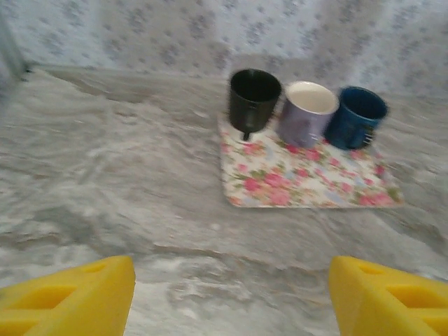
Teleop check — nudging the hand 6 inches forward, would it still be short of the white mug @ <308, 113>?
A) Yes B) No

A) Yes

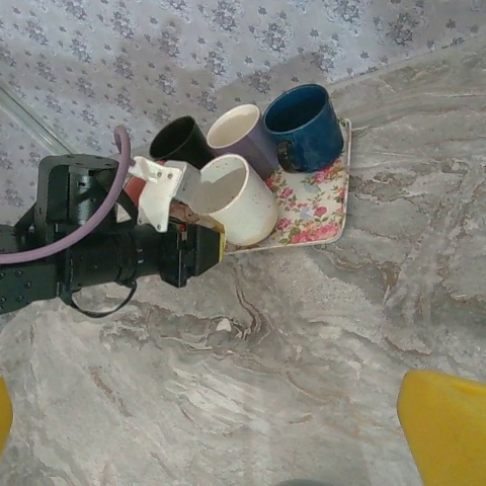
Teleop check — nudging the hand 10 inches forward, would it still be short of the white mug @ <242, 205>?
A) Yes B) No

A) Yes

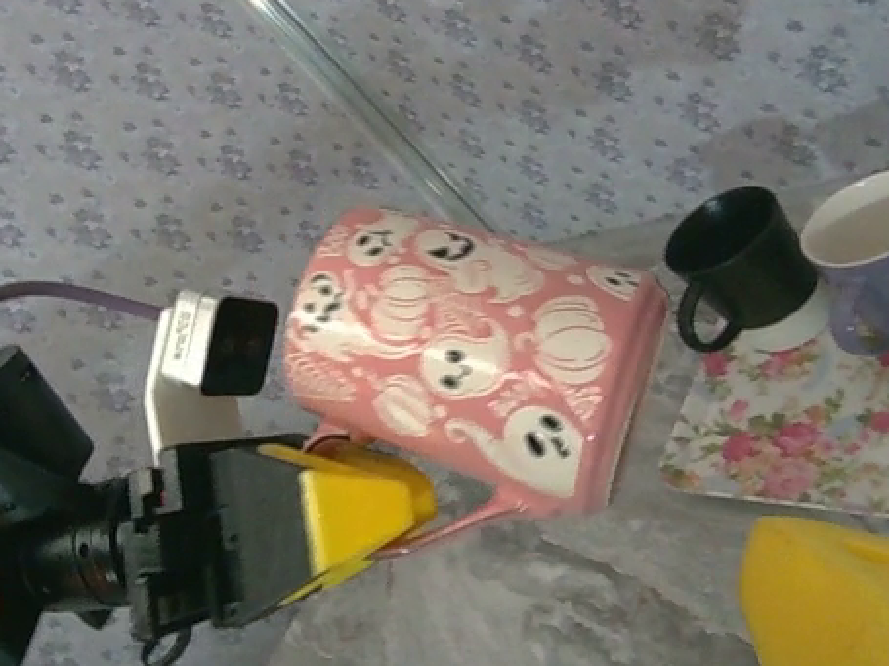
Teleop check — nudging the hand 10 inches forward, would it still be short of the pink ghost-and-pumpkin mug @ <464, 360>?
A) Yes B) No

B) No

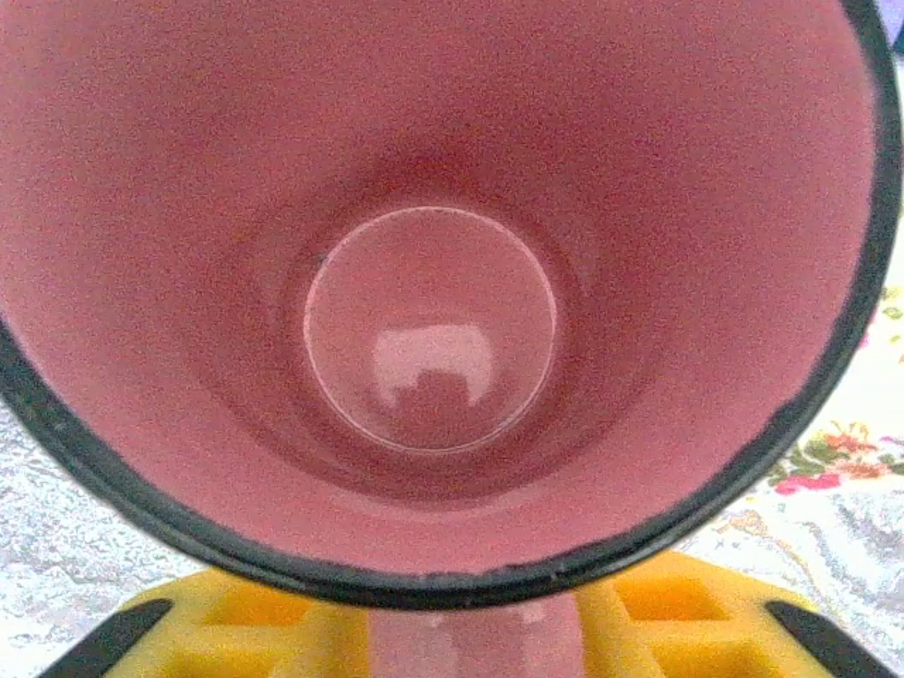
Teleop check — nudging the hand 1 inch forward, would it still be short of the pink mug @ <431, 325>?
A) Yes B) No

A) Yes

